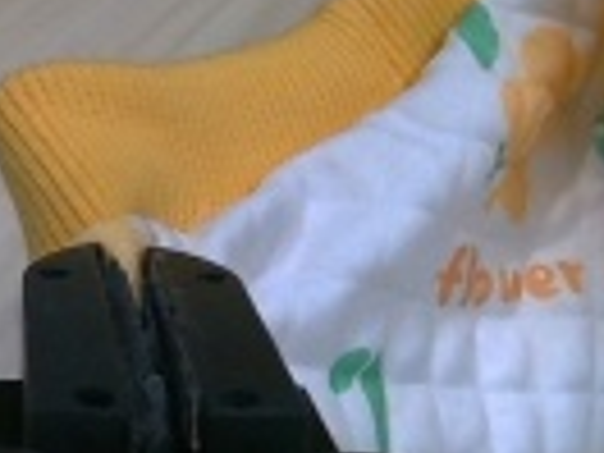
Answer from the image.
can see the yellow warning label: nope
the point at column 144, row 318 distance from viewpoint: 9.4 cm
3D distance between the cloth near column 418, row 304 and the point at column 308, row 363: 2.3 cm
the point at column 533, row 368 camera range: 14.1 cm
